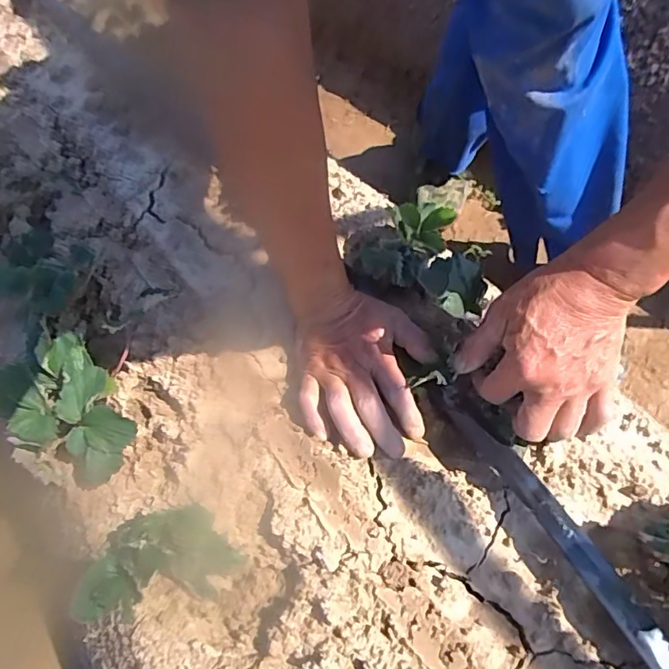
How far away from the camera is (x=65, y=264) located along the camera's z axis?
1.661 ft

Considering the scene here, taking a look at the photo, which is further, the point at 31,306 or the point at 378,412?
the point at 31,306

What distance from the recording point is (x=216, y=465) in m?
0.415

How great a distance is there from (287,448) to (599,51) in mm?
495

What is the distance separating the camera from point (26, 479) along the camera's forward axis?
83.8cm

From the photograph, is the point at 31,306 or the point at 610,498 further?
the point at 31,306

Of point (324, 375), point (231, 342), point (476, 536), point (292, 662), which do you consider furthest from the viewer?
point (231, 342)

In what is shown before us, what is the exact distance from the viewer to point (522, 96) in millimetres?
562

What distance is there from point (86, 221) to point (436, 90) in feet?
1.903

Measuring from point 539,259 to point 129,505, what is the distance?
66.5 cm

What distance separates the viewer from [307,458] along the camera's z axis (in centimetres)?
42.5

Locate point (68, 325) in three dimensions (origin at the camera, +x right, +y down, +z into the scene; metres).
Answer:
(-0.275, -0.006, 0.526)

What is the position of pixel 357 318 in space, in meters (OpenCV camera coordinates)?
(0.020, -0.012, 0.458)

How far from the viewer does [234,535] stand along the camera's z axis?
390 millimetres

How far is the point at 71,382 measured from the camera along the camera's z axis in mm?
406

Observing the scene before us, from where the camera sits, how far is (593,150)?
0.637 meters

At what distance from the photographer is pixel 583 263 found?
341mm

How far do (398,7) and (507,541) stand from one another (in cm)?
106.4

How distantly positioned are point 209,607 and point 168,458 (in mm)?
133

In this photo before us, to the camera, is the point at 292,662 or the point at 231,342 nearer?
the point at 292,662

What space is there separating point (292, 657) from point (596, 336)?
0.308 meters

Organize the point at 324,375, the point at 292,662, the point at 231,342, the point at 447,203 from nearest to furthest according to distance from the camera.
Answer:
1. the point at 292,662
2. the point at 324,375
3. the point at 231,342
4. the point at 447,203

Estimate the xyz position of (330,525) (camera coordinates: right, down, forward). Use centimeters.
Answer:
(-0.3, 15.2, 38.6)
